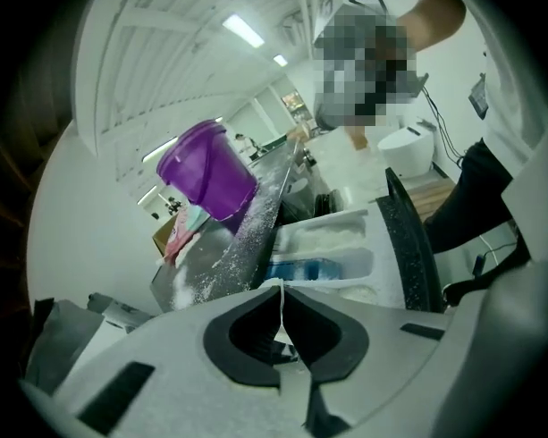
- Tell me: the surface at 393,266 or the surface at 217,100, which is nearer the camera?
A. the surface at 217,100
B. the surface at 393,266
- B.
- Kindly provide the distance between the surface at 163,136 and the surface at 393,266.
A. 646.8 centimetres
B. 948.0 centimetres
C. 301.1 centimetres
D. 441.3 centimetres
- D.
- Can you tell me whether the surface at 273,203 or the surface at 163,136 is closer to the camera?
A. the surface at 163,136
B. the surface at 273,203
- B.
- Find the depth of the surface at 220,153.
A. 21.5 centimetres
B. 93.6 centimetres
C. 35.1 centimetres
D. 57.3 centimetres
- A.
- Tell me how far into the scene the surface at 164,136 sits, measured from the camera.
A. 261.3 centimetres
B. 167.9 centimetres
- A.
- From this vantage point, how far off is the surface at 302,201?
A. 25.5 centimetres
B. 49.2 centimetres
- A.
